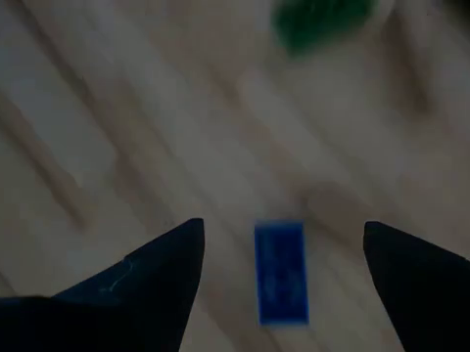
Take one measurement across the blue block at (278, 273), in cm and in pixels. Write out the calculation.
Real size ~ 3.2 cm
Endpoints: (256, 275), (305, 272)
Size in pixels = sqrt((305 - 256)**2 + (275 - 272)**2) = 49 px
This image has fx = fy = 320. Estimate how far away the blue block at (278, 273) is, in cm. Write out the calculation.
Distance = focal length * real size / size in pixels = 320 * 3.2 / 49 = 20.9 cm
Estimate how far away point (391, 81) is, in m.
0.222
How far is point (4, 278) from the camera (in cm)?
25.2
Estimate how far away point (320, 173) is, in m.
0.226
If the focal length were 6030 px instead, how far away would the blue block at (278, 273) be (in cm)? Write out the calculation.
Distance = focal length * real size / size in pixels = 6030 * 3.2 / 49 = 393.8 cm
